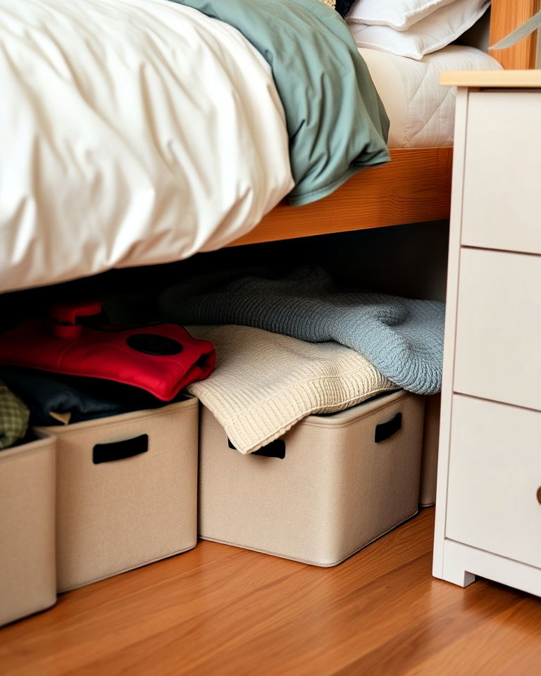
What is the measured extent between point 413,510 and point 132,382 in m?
0.54

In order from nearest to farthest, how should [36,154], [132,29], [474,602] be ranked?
[36,154] → [132,29] → [474,602]

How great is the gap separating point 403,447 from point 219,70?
2.13ft

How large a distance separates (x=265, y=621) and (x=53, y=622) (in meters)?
0.26

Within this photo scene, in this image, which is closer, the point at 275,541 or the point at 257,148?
the point at 257,148

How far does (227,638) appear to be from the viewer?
1.06m

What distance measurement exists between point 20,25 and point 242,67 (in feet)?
0.91

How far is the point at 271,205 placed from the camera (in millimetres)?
1067

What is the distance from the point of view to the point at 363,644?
3.49ft

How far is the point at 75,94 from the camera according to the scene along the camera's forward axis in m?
0.88

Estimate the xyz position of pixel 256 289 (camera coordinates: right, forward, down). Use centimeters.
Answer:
(-2, 151, -8)

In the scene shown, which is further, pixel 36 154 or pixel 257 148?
pixel 257 148

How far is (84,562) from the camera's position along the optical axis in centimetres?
117

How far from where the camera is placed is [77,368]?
1.17m

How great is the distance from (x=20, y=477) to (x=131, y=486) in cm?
19

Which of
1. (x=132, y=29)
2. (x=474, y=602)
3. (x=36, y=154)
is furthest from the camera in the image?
(x=474, y=602)

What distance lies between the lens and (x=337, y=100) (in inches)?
44.4

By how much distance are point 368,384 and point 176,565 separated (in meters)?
0.38

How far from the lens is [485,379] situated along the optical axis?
3.70ft

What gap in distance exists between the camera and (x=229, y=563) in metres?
1.26

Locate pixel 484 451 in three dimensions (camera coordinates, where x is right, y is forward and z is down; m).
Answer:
(0.28, 1.15, 0.15)

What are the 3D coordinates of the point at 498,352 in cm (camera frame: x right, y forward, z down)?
(29, 111, 2)

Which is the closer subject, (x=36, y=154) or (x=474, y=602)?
(x=36, y=154)
